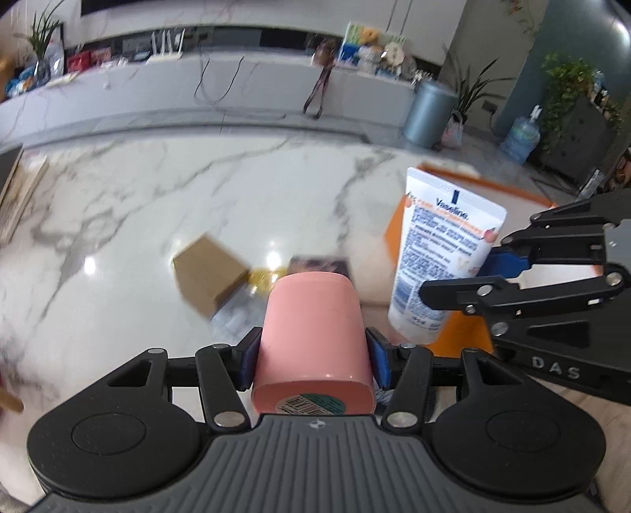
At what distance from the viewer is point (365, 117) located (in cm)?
163.0

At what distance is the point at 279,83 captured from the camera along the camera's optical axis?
138.1 centimetres

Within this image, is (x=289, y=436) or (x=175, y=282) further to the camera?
(x=175, y=282)

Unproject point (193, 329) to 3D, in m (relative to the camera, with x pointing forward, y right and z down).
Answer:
(0.253, -0.115, 0.061)

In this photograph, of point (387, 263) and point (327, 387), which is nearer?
point (327, 387)

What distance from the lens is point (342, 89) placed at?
1.474 metres

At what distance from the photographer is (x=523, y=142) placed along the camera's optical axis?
1.883 metres

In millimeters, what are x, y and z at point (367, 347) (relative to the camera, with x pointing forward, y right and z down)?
(120, 21, 35)

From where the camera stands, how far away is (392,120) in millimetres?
1664

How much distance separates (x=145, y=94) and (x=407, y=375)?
70.38 inches

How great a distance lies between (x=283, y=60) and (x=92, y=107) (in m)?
1.162

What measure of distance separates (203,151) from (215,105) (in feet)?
4.082

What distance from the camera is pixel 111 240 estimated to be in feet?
0.958

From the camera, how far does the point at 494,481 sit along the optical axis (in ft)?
0.118

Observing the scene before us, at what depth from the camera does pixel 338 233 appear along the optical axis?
0.371m

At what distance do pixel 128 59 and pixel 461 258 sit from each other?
1919 millimetres

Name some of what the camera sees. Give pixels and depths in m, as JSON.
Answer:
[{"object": "pink cup", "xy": [313, 336], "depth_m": 0.110}]

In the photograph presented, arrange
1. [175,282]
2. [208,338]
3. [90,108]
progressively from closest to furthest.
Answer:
1. [208,338]
2. [175,282]
3. [90,108]
